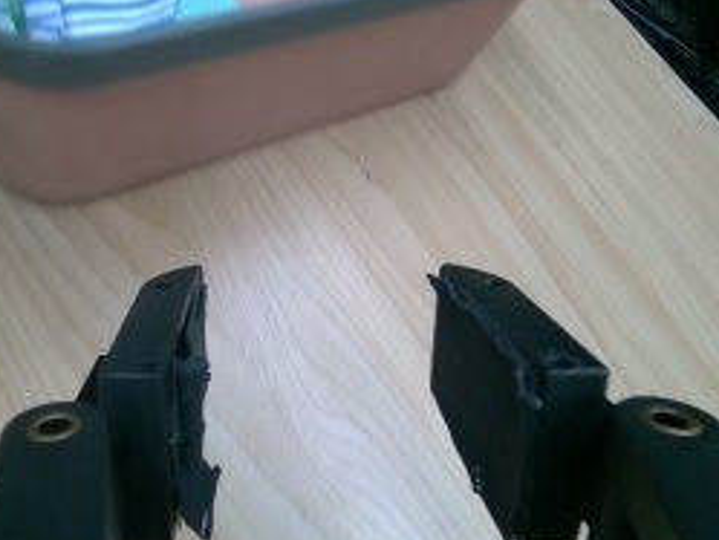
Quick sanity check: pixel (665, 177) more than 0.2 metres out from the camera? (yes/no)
yes

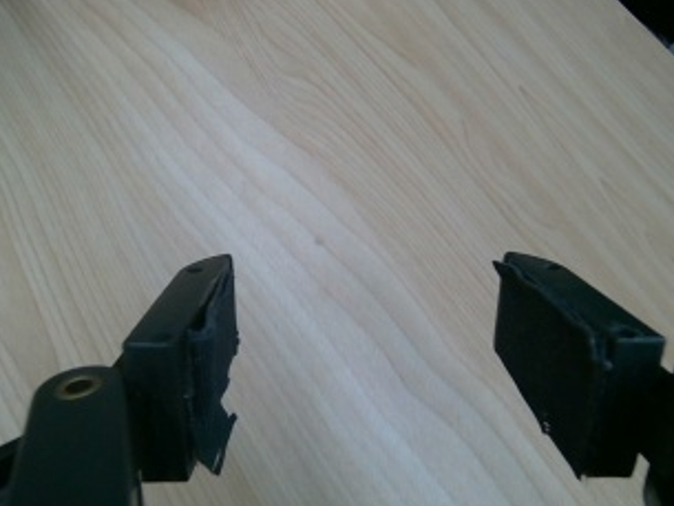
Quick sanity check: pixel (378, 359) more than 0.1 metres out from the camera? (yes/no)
yes

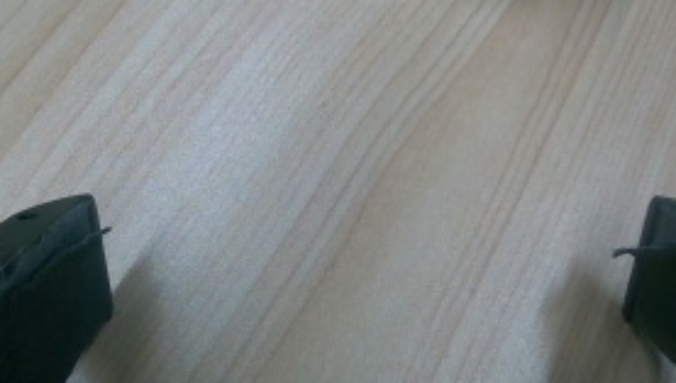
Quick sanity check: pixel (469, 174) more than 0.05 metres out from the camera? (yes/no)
yes

